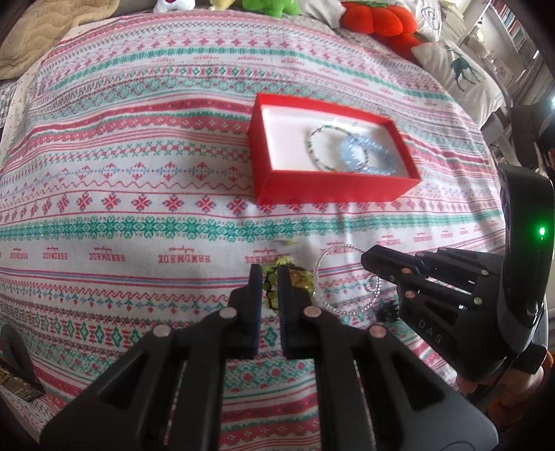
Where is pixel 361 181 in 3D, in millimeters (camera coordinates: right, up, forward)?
(85, 33, 180)

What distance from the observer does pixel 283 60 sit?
285mm

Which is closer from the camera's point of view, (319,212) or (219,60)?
(319,212)

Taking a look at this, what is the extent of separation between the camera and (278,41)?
0.945 ft

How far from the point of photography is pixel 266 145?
158 mm

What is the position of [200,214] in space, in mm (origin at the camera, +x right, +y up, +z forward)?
(-57, 4, 174)

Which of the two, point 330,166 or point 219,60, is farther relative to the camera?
point 219,60

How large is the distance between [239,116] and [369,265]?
8.24 inches

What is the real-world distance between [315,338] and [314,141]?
177 millimetres

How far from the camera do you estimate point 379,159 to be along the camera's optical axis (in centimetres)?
21.3

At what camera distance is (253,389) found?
0.411 ft

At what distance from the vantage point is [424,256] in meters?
0.140

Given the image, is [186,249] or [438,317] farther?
[186,249]

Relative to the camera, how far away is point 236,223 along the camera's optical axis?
0.614ft

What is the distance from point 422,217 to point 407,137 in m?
0.148

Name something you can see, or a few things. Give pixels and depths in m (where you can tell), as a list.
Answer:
- orange cushion (377, 24)
- thin silver bracelet (347, 277)
- green bead bracelet (272, 295)
- patterned bedspread (138, 173): 0.165 m
- deer pillow (465, 69)

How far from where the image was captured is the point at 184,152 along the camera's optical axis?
18.4 centimetres

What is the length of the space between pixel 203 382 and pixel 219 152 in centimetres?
19.7
